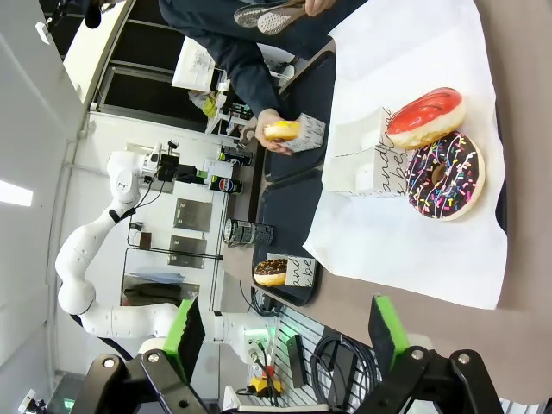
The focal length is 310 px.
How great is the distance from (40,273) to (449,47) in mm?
3376

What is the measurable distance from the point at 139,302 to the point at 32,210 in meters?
1.587

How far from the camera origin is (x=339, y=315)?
0.474 meters

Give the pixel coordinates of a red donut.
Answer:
(424, 116)

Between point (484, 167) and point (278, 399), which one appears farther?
point (278, 399)

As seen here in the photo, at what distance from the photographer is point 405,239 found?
356 millimetres

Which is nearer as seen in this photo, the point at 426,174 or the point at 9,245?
the point at 426,174

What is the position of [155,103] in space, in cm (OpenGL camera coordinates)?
(-126.5, 124.4, -313.6)

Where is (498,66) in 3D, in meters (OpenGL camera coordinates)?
(0.244, 0.161, -0.247)

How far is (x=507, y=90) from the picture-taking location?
0.239 metres

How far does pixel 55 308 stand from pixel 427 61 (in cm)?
380.7

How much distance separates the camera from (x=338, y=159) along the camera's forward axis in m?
0.444

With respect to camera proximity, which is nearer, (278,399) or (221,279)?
(278,399)

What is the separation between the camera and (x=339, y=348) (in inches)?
25.63

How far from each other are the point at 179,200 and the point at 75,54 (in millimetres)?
1999

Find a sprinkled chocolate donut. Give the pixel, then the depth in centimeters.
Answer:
[446,175], 27.6 centimeters

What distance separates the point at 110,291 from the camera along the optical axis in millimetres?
3126

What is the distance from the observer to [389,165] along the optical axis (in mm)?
361

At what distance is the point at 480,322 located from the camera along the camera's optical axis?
256mm
